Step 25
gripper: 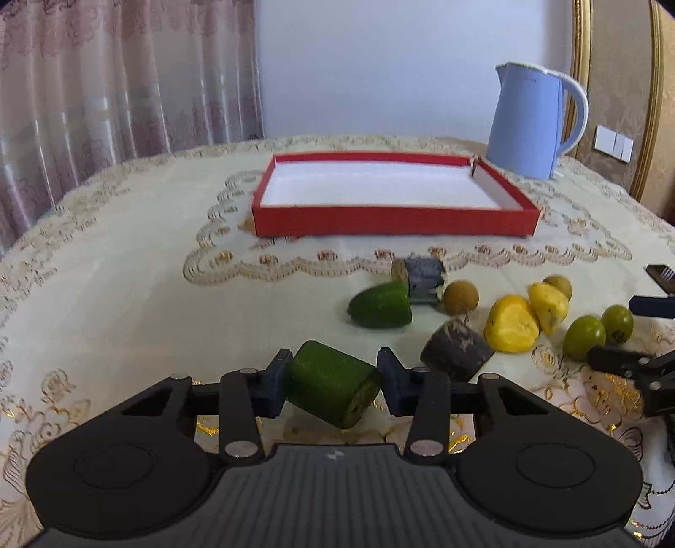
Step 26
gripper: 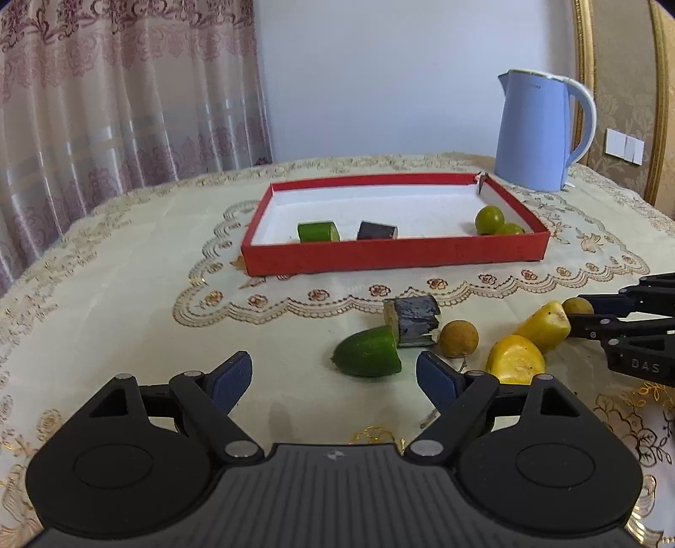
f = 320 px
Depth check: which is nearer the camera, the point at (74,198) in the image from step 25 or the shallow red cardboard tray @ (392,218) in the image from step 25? the shallow red cardboard tray @ (392,218) in the image from step 25
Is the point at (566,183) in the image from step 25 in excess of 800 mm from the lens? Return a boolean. false
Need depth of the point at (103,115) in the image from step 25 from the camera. about 603 mm
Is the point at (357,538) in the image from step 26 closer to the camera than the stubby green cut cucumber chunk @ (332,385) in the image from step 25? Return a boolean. true
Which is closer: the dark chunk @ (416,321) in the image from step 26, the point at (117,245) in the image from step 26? the dark chunk @ (416,321) in the image from step 26
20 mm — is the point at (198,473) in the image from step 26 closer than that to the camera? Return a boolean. false
